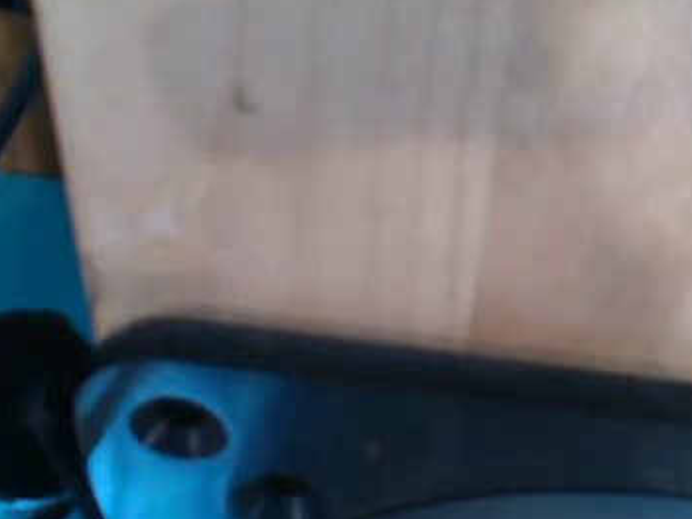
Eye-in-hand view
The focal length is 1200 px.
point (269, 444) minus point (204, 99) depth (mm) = 28
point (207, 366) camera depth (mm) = 131
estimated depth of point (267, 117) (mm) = 112
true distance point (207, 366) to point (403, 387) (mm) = 21
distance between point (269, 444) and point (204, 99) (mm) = 46
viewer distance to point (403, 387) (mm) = 130
